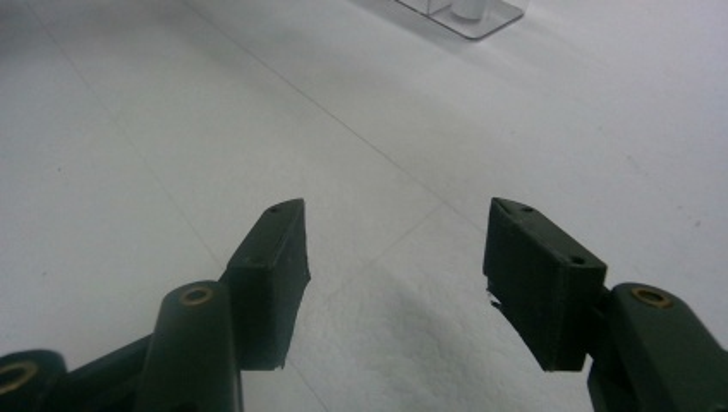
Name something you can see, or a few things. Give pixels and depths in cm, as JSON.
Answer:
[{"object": "tray", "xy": [479, 21], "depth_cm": 25.6}]

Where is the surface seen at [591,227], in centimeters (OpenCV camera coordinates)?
(9.9, 1.0, 16.2)

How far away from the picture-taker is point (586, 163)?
183 mm

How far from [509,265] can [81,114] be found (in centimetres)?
24.4

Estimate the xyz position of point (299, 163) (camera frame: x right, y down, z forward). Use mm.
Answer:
(-32, -21, 188)

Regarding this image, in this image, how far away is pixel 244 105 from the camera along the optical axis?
215 mm

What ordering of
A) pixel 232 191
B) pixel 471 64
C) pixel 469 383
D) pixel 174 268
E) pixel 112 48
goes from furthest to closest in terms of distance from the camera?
pixel 112 48
pixel 471 64
pixel 232 191
pixel 174 268
pixel 469 383

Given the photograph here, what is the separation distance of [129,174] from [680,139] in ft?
0.924

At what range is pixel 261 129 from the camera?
0.203 metres

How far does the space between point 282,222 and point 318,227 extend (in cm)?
7.9

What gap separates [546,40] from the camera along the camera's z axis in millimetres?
246

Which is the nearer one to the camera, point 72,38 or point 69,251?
point 69,251

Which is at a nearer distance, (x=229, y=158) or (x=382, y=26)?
(x=229, y=158)

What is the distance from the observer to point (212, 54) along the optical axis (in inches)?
9.70

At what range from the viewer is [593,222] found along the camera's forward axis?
163mm

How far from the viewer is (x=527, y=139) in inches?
7.61

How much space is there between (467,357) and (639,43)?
24.0 centimetres

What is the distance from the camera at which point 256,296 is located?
7.1cm
